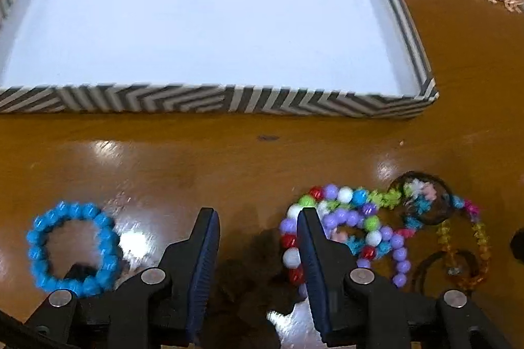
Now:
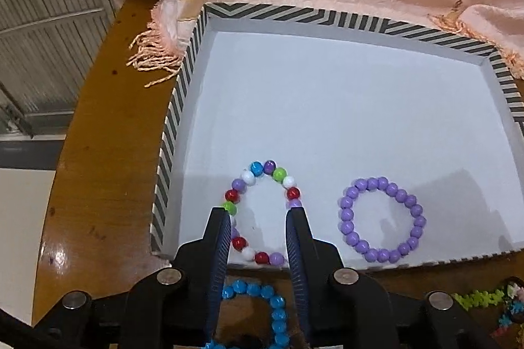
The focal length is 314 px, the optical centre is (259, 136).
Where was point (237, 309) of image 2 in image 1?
[65, 235]
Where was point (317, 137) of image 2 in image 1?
[135, 37]
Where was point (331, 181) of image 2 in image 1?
[150, 77]
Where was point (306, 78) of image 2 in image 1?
out of view
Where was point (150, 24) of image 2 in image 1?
out of view
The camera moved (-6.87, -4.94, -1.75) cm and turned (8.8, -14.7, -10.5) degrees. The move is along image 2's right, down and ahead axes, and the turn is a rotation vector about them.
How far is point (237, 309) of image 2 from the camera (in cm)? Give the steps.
Same point in image 1: (65, 235)
Lens distortion: too large to triangulate
Depth by eye ≈ 18.5 cm
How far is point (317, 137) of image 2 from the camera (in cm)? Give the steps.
Same point in image 1: (135, 37)
Lens distortion: too large to triangulate
Depth by eye ≈ 24.9 cm
